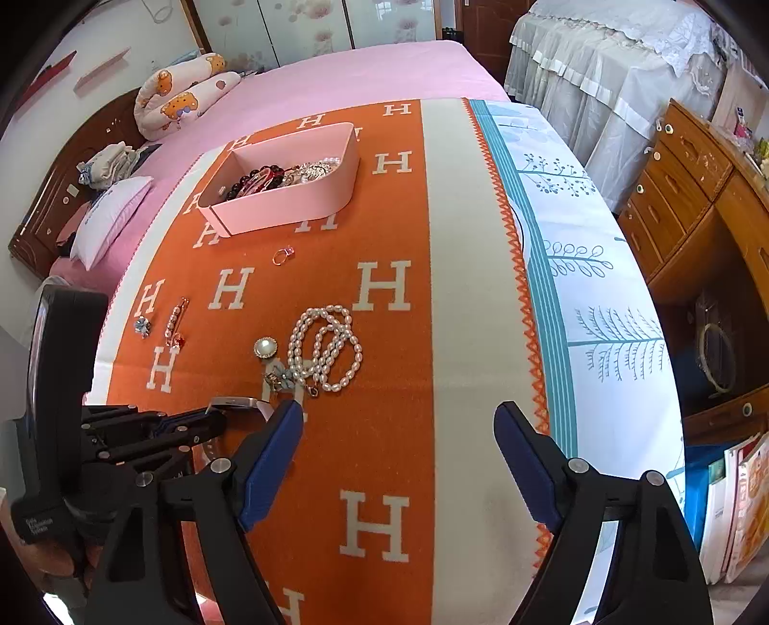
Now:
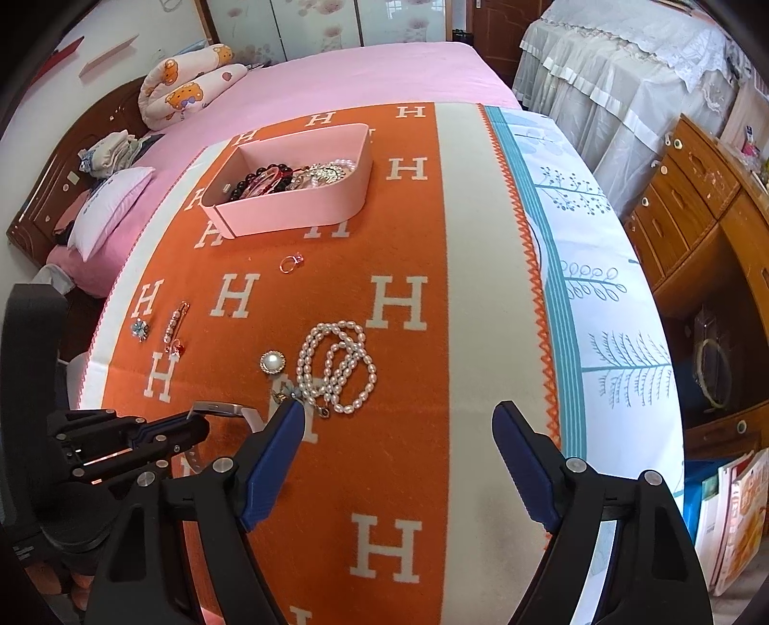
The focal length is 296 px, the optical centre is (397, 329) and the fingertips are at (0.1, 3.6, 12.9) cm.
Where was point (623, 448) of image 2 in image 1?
[615, 423]
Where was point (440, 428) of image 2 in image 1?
[424, 403]
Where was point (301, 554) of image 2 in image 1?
[292, 534]
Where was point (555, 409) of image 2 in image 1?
[541, 382]
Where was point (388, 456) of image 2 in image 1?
[375, 432]
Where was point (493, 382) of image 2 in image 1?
[476, 358]
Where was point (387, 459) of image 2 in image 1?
[374, 435]
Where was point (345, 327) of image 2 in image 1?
[333, 311]
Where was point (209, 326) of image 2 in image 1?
[207, 319]
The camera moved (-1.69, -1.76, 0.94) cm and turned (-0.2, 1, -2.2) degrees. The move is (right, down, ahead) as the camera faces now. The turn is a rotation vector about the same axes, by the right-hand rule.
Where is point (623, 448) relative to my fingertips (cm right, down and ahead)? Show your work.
In image 1: (615, 423)
Lens distortion: too large to triangulate
Depth ≈ 18.4 cm
Right of the camera ≈ 19.6 cm
Down from the camera ≈ 10.3 cm
Offset = (right, down, depth) − fingertips = (19.6, 10.3, 18.4) − (0.1, 3.6, 12.9) = (19.5, 6.7, 5.5) cm
Between the fingers? no
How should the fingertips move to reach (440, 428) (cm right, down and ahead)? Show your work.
In image 1: (424, 403)
Lens distortion: too large to triangulate
Depth ≈ 21.1 cm
Right of the camera ≈ 3.2 cm
Down from the camera ≈ 7.4 cm
Offset = (right, down, depth) − fingertips = (3.2, 7.4, 21.1) − (0.1, 3.6, 12.9) = (3.1, 3.8, 8.2) cm
Between the fingers? no
